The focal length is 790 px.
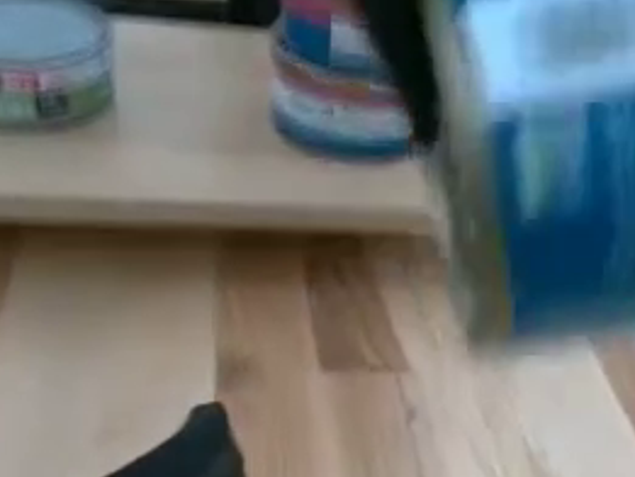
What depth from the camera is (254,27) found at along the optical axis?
22.30 inches

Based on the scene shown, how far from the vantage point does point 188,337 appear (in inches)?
13.59

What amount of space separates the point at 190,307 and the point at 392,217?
0.326 ft

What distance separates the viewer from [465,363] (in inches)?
13.60

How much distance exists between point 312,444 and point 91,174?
15.4 cm

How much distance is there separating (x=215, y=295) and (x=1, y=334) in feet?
0.293

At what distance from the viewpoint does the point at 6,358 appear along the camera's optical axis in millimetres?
326

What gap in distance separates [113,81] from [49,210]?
93 mm

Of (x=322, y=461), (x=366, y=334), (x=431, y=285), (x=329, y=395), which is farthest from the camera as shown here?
(x=431, y=285)

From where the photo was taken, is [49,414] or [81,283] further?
[81,283]

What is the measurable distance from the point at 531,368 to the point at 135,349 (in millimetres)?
172

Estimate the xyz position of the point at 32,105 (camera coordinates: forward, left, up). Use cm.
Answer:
(37.4, 12.4, 5.7)

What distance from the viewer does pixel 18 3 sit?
1.352 feet

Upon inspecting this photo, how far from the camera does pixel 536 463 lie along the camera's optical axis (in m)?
0.300

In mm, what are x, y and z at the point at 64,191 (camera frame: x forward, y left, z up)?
(348, 104, 19)

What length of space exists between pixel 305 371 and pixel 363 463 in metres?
0.054

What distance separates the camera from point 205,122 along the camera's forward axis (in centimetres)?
41.0

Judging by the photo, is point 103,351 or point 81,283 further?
point 81,283

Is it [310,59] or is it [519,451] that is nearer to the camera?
[519,451]

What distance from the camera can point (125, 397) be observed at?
315 mm

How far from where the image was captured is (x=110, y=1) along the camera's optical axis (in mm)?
602

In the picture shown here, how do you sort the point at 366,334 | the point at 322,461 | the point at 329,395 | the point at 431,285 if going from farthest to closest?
the point at 431,285
the point at 366,334
the point at 329,395
the point at 322,461

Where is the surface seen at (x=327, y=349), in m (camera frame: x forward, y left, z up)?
(0.346, -0.005, -0.049)
